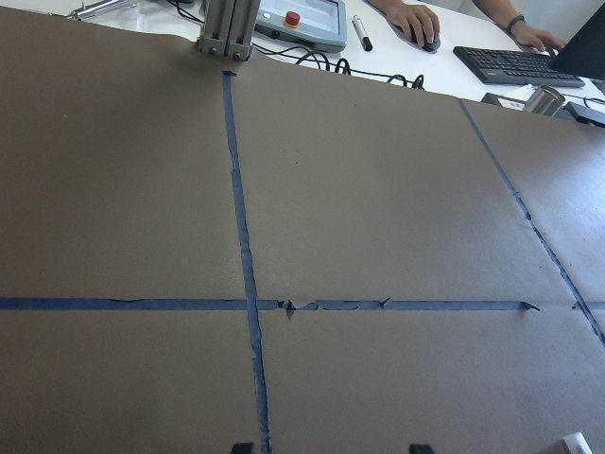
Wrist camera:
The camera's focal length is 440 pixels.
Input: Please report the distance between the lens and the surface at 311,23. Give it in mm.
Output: 927
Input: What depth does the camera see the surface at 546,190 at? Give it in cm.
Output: 65.2
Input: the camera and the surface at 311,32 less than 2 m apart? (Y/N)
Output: Y
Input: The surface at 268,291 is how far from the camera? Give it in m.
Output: 0.389
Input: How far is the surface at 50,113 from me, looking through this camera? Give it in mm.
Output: 441
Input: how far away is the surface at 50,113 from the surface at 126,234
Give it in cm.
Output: 16.9
